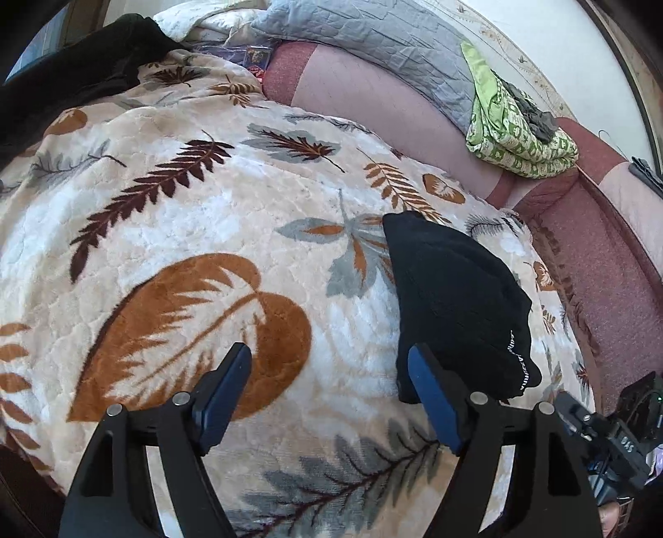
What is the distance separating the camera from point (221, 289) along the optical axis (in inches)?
6.18

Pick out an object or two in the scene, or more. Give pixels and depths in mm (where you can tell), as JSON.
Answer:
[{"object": "folded green patterned cloth", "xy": [518, 127], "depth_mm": 408}, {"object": "grey quilted cushion", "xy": [372, 32]}, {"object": "black pants", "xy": [456, 302], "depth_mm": 182}]

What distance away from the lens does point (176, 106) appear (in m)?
0.235

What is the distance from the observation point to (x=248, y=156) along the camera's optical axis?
26.3 cm

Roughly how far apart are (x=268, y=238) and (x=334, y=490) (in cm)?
18.7

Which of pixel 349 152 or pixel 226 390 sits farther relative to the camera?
pixel 349 152

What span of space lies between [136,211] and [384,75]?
1.971ft

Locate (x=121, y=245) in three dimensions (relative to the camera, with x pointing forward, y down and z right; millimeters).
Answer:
(136, -23, -149)

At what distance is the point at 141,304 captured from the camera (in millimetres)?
124

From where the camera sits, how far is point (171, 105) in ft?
0.749

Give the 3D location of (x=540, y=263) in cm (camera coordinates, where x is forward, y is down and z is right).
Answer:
(52.7, -4.0, 57.9)

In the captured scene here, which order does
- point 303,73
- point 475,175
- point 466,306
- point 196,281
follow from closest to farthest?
point 196,281, point 466,306, point 303,73, point 475,175

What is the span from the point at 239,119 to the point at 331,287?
317 millimetres

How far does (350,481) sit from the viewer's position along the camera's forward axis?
11.3cm

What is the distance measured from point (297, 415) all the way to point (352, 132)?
513 millimetres

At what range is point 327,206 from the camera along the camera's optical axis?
26.4cm

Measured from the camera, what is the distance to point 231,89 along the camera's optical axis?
1.227 feet

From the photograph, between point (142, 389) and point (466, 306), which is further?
point (466, 306)
